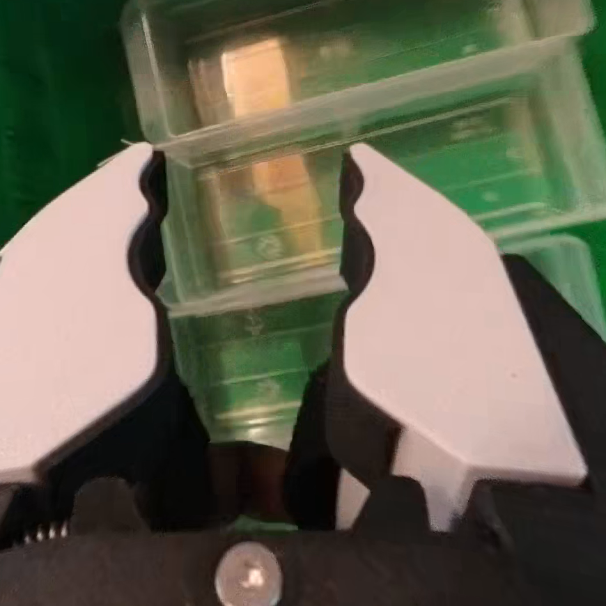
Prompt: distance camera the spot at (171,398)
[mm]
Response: The z-distance from the camera to the spot at (171,398) is 79 mm.

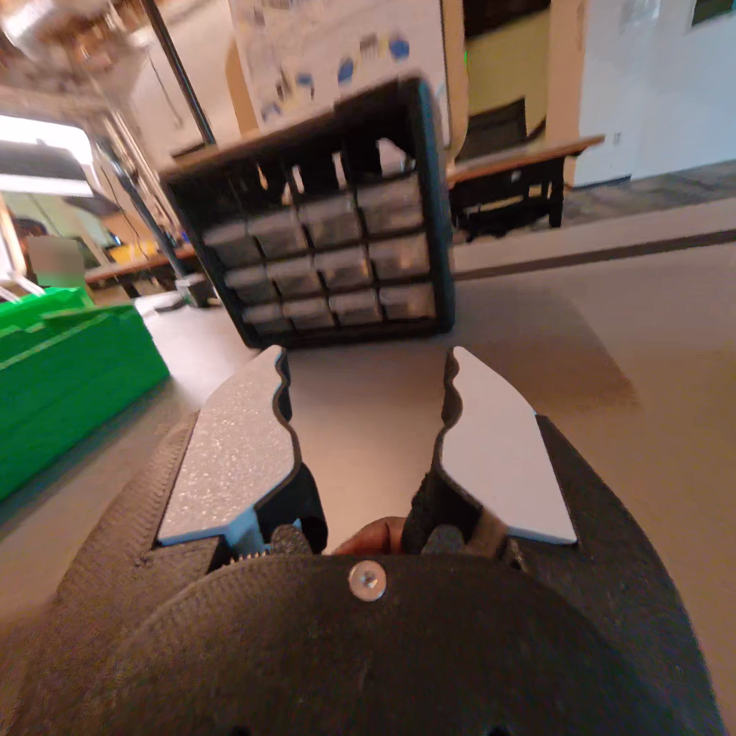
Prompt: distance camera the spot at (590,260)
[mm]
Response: The z-distance from the camera to the spot at (590,260) is 398 mm.

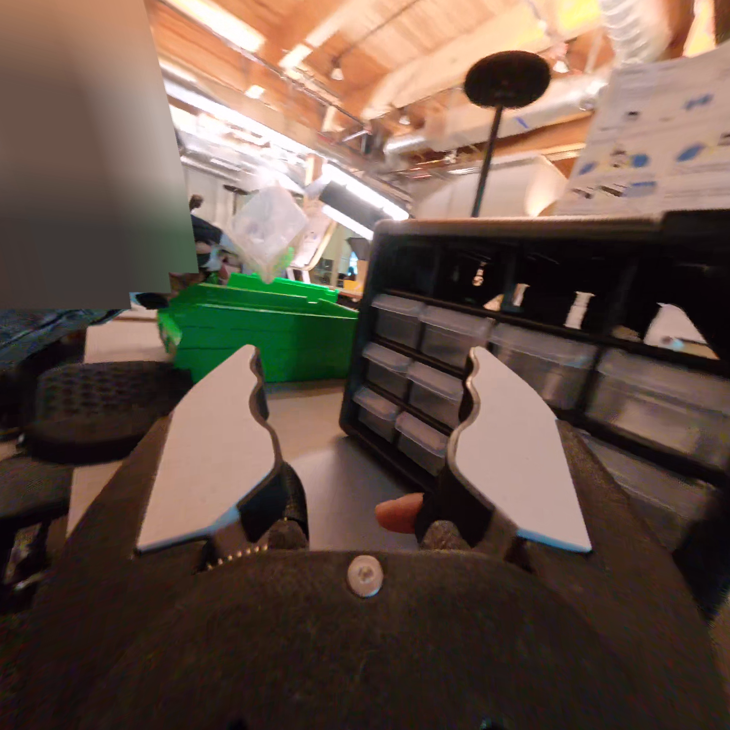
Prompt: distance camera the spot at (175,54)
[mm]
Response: The z-distance from the camera to the spot at (175,54) is 3631 mm.

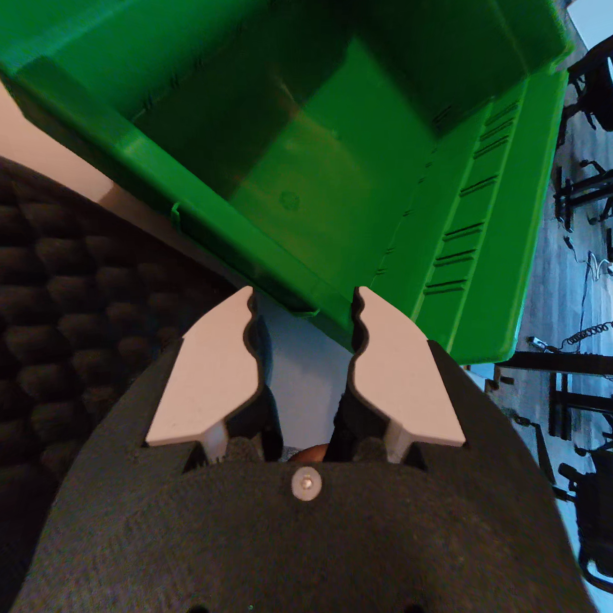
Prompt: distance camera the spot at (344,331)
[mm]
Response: The z-distance from the camera to the spot at (344,331) is 135 mm.

